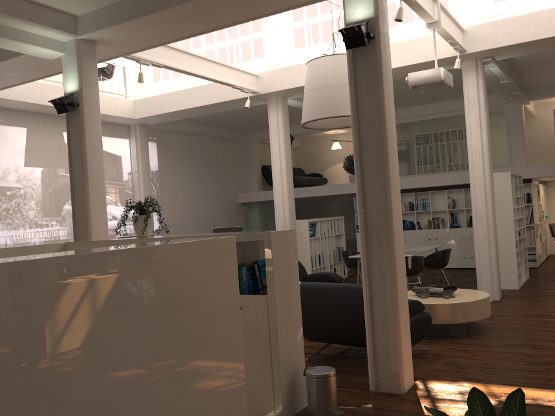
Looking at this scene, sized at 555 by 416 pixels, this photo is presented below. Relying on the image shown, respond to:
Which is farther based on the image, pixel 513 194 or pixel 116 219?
pixel 116 219

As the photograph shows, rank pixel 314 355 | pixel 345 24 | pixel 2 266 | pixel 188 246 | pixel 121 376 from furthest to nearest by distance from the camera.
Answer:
pixel 314 355, pixel 345 24, pixel 188 246, pixel 121 376, pixel 2 266

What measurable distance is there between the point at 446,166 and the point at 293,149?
27.9 ft

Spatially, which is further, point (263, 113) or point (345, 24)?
point (263, 113)

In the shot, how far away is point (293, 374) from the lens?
5941 mm

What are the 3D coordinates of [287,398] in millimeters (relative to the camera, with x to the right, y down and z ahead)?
(105, 1941, 5817)

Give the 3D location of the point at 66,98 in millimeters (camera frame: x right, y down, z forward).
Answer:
(-3191, -1654, 8599)

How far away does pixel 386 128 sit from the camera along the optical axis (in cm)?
639

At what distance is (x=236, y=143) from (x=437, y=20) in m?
13.0

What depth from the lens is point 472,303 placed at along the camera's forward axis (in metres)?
8.78

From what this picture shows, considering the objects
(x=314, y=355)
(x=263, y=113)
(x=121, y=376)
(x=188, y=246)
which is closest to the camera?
(x=121, y=376)

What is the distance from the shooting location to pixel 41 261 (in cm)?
339

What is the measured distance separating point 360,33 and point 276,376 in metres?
3.71

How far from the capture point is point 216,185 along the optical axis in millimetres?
20383

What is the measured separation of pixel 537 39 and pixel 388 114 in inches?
232

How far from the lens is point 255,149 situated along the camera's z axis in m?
22.2

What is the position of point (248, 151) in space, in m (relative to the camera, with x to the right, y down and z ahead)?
(-1.13, -2.20, 22.29)

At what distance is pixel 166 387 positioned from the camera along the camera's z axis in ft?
14.0

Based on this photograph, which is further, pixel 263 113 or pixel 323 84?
pixel 263 113

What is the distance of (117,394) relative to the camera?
12.6 ft

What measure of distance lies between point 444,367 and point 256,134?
1585cm

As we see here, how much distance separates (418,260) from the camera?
486 inches

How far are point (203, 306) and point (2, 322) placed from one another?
5.98 ft
